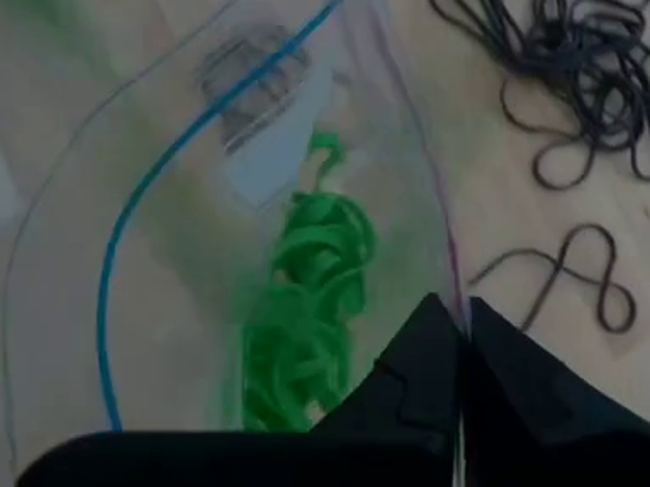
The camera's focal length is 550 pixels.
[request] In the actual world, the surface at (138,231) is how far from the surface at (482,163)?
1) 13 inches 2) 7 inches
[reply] 2
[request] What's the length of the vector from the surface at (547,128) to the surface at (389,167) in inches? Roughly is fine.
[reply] 4 inches
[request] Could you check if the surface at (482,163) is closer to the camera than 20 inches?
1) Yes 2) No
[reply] 1
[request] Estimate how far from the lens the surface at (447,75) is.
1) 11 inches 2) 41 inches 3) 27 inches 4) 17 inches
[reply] 1
